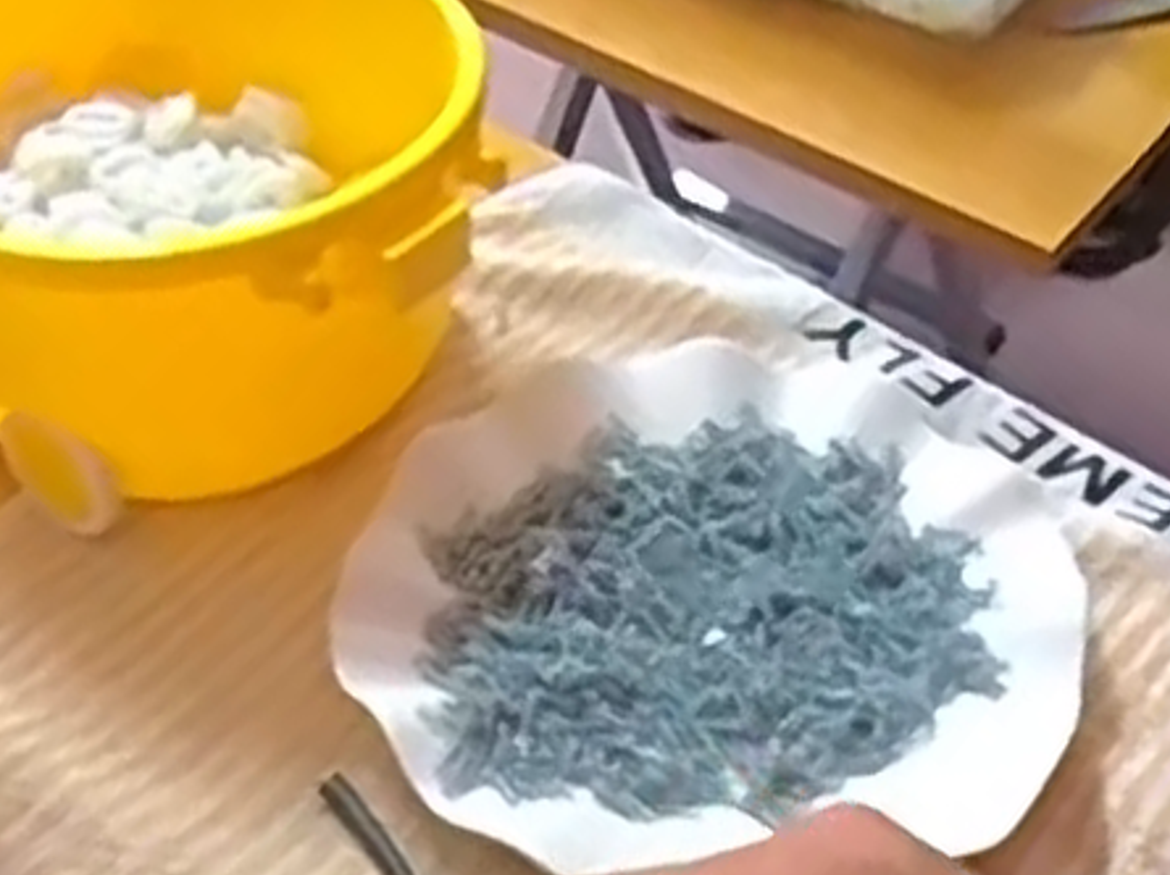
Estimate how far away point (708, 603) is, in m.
0.447
